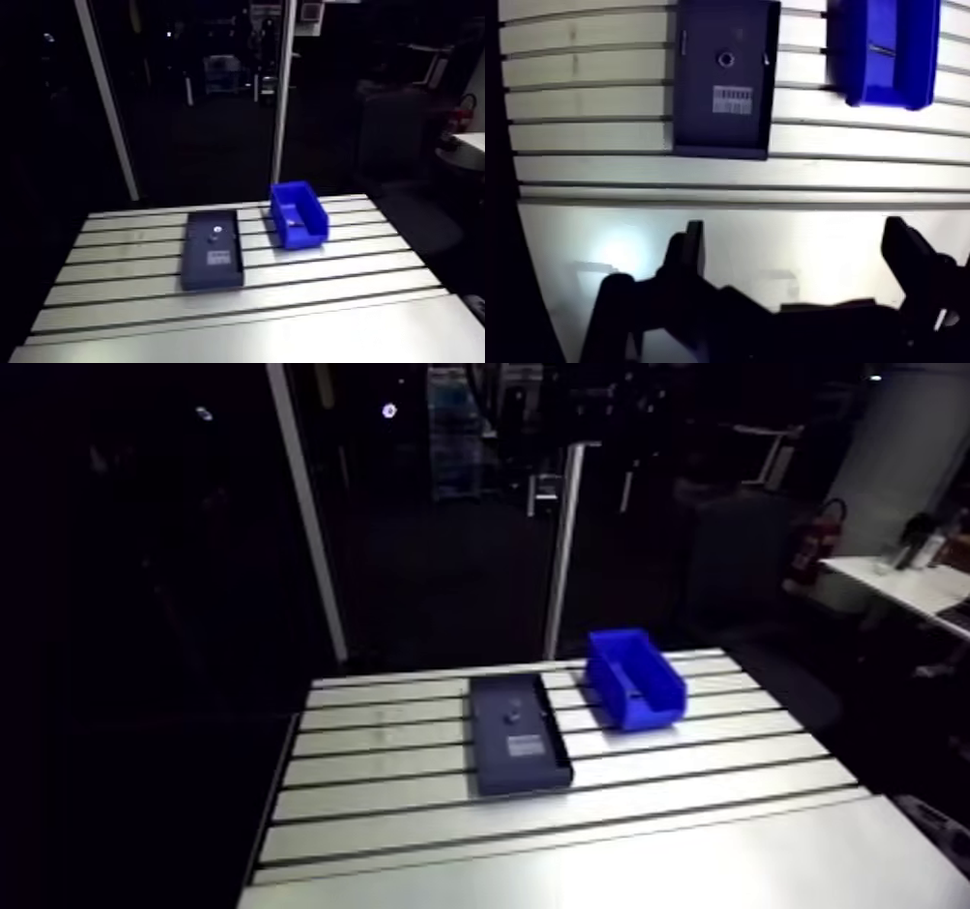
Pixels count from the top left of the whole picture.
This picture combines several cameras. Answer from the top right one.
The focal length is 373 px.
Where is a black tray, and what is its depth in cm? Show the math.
Pixel: (724, 127)
Opposite edges: (674, 75), (775, 80)
Size in pixels = √((775 - 674)² + (80 - 75)²) = 101 px
True size ≈ 12.7 cm
Distance = focal length × true size / size in pixels = 373 × 12.7 / 101 = 46.9 cm
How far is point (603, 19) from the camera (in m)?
0.434
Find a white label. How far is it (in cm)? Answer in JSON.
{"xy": [732, 99], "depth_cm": 47.8}
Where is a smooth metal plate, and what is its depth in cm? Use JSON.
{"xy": [805, 233], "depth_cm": 55.5}
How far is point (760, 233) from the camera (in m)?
0.553
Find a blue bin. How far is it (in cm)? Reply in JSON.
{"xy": [913, 58], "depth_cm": 42.9}
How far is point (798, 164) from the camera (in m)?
0.520
